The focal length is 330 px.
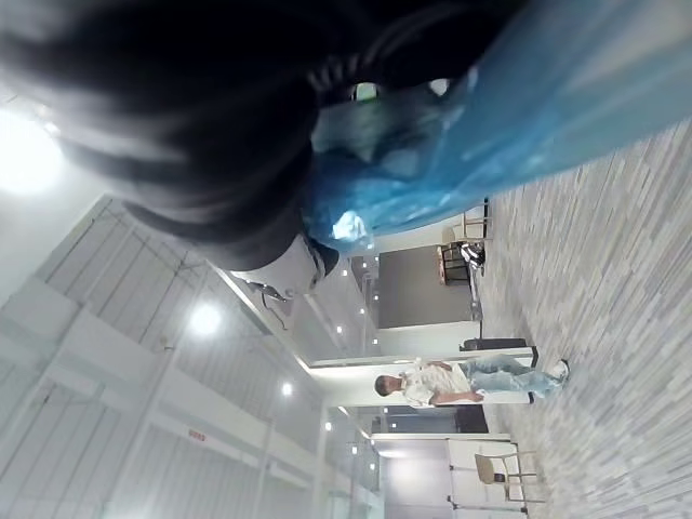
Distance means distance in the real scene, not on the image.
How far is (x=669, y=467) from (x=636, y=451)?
26.4cm

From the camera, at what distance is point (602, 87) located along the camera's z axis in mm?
137

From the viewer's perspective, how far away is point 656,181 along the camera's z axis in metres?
1.171

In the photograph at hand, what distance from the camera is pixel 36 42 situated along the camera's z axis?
0.393 feet

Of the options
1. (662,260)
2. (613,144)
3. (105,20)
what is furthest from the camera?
(662,260)

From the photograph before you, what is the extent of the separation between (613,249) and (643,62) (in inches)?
71.14

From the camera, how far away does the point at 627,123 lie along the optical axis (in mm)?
147

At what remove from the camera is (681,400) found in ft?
3.938

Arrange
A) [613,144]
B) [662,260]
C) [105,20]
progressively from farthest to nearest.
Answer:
[662,260]
[613,144]
[105,20]

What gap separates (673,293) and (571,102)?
151.9 cm

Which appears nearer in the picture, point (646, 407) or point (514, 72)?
point (514, 72)

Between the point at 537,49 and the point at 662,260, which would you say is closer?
the point at 537,49

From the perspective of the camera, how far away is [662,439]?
4.435 feet

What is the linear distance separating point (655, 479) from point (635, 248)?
1.053 metres

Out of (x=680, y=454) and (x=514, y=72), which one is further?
(x=680, y=454)

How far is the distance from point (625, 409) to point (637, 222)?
964 mm

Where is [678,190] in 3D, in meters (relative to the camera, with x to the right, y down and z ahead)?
(1.138, -0.259, 1.077)

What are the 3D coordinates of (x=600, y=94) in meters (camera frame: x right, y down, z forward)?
(0.113, -0.074, 0.139)

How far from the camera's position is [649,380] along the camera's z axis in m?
1.390

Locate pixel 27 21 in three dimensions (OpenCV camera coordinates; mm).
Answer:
(-111, -89, 114)

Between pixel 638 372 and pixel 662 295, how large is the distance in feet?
1.470

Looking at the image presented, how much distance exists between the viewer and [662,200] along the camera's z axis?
1162 millimetres

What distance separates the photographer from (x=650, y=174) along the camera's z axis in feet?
3.932
